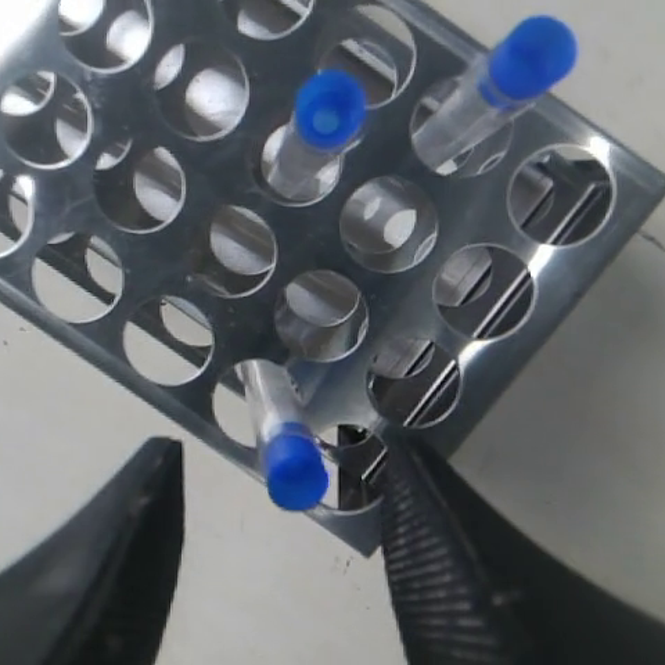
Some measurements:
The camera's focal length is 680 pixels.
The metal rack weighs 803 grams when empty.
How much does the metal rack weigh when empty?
803 grams

Is the rack seen at (15, 265) leftward or rightward of the gripper? Answer in a sentence.
It's left for the rack seen at (15, 265).

how much further forward from the gripper tips to the rack seen at (15, 265)
Answer in a sentence.
I'd say 5.2 centimetres.

In the camera on the hand, the leaning tube seen at (280, 417) is how much up or down from the gripper center line? Answer in a sentence.
Move 0.3 centimetres up.

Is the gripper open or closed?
Open

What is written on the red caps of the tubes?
The tubes' caps are blue, not red, and no writing is visible on them.

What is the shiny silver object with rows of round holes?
A metal test tube rack

